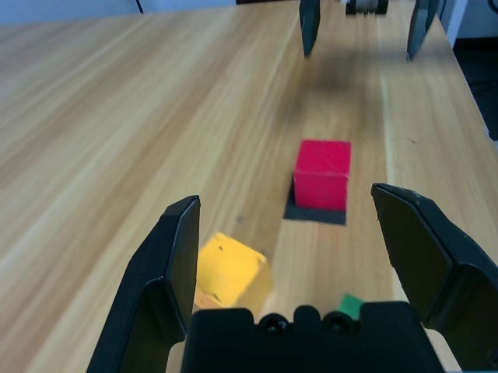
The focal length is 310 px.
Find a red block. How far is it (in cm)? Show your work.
Pixel: (322, 166)
Edge pixels: (318, 208), (324, 140)
Apparent size = sqrt((324 - 318)^2 + (208 - 140)^2) = 68 px
Real size: about 5.5 cm
Distance from the camera = focal length * real size / apparent size = 310 * 5.5 / 68 = 25.1 cm
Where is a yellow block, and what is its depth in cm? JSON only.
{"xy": [234, 273], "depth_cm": 17.7}
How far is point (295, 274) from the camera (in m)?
0.213
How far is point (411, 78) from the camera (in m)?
0.374
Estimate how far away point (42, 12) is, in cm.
117.1
